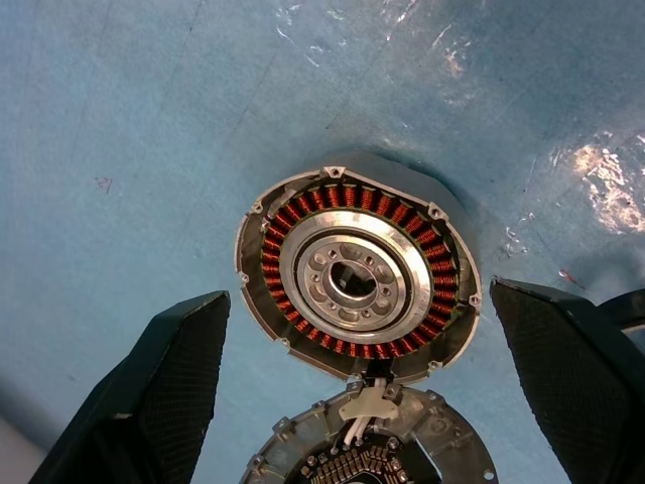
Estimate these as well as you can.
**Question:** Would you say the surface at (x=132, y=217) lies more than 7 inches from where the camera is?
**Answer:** Yes

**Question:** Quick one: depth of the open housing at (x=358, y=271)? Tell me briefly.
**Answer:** The depth is 5.9 inches.

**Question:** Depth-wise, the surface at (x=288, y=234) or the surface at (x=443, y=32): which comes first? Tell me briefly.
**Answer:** Looks like the surface at (x=443, y=32).

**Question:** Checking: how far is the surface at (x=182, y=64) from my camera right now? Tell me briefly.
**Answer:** Depth: 6.4 inches.

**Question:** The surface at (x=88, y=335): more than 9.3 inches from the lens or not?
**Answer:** Yes

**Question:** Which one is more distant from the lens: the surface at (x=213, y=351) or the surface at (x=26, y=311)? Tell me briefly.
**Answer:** The surface at (x=26, y=311) is the more distant one.

